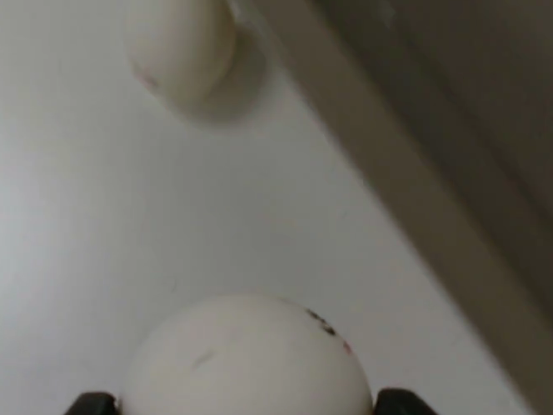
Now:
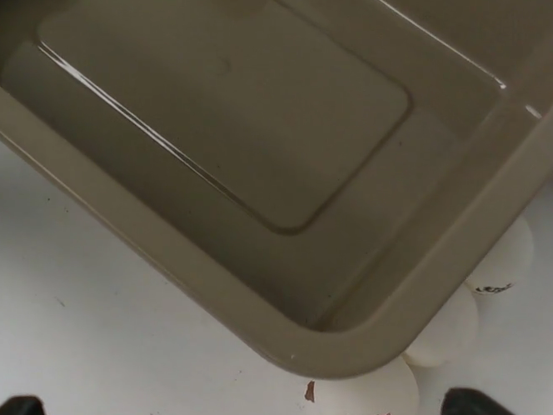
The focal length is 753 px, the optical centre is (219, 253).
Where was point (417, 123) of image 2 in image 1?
out of view
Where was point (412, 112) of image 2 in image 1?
out of view
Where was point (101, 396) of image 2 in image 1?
out of view
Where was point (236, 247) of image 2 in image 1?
out of view
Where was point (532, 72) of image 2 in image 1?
out of view
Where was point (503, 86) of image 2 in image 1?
out of view
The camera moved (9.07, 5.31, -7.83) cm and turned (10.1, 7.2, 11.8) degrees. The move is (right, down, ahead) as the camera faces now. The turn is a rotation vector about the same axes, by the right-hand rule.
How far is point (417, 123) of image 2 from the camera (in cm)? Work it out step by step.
Same point in image 1: out of view, so can't triangulate
Estimated depth ≈ 36.5 cm
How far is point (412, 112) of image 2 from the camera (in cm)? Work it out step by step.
Same point in image 1: out of view, so can't triangulate
Estimated depth ≈ 36.7 cm
